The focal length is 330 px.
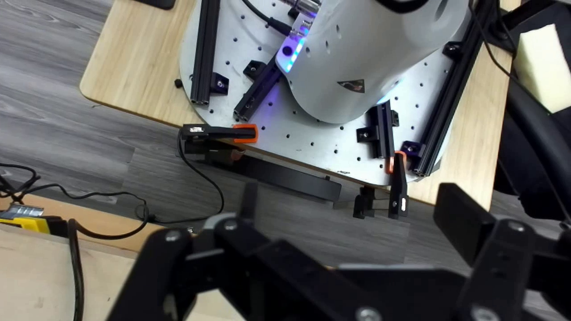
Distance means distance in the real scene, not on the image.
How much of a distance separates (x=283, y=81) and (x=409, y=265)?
129.3cm

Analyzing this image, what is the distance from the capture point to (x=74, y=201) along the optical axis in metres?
1.278

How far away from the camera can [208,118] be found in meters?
0.485

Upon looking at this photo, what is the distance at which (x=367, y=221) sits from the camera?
148.7cm

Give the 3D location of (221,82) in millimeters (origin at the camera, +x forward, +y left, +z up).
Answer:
(478, 96, 116)

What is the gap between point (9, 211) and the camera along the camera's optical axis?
1.962ft

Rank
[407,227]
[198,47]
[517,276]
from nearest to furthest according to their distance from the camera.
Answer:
1. [517,276]
2. [198,47]
3. [407,227]

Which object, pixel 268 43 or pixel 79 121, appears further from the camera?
pixel 79 121

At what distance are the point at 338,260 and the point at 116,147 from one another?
1.063 m

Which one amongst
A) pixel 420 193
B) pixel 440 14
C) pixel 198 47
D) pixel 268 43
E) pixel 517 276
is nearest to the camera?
pixel 517 276

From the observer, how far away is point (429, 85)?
57.0 cm

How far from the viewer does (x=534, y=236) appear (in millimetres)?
112

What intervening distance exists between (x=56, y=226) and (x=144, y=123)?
0.881 metres

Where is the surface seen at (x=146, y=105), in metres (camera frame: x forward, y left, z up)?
(0.475, 0.204, 0.081)

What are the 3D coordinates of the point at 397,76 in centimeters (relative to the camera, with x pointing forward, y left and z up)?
(37.2, -12.5, 9.6)

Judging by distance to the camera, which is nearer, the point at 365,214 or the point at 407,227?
the point at 365,214

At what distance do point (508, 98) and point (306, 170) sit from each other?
0.792 m

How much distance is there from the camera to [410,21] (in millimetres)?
276

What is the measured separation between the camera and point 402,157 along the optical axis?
0.524 metres

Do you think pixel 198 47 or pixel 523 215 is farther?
pixel 523 215

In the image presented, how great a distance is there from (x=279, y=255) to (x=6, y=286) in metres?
0.425

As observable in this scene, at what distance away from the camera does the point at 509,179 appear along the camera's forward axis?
976mm

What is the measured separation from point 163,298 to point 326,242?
4.654 feet
